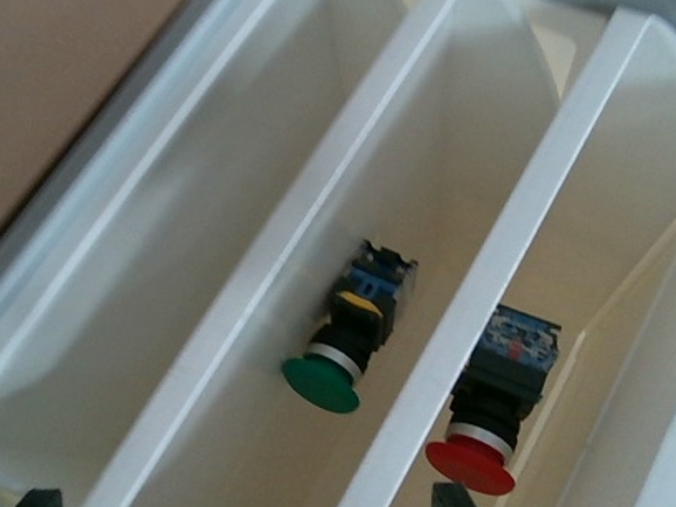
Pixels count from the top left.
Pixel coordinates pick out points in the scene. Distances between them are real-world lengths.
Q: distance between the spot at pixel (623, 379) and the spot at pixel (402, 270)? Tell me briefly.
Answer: About 4.1 in.
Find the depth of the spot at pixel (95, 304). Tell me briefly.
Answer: About 9.5 in from the camera.
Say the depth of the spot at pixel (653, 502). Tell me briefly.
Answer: Depth: 6.6 in.
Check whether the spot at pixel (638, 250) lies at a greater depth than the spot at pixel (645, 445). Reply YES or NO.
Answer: YES
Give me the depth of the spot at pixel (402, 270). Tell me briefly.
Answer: It's roughly 11.9 in from the lens.
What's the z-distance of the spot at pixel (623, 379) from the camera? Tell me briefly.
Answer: Its depth is about 10.7 in.
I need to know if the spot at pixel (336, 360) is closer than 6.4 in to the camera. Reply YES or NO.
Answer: NO
